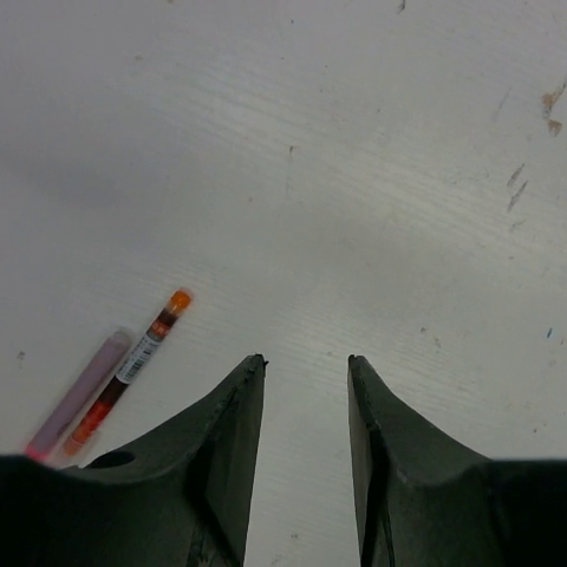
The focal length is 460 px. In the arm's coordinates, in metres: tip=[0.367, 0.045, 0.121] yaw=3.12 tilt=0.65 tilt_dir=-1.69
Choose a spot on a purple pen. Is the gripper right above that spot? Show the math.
Purple pen: at (116, 345)
Spot straight below the gripper: (306, 292)
Offset right in the image: about -0.102 m
Offset up in the image: about -0.026 m
Image right, in the arm's axes = (cos(yaw), sin(yaw)) = (cos(3.12), sin(3.12)) = (-1.000, 0.022)
Image up, in the arm's axes = (-sin(yaw), cos(yaw)) = (-0.022, -1.000)
Move = offset right * image right + offset up * image up = -0.102 * (-1.000, 0.022) + (-0.026) * (-0.022, -1.000) = (0.103, 0.024) m
Goal = tip + move = (0.367, 0.045) + (0.103, 0.024) = (0.470, 0.069) m
Distance to move = sqrt(0.103^2 + 0.024^2) = 0.106 m
Lined up (within 0.02 m)? 0.106 >= 0.02, so no
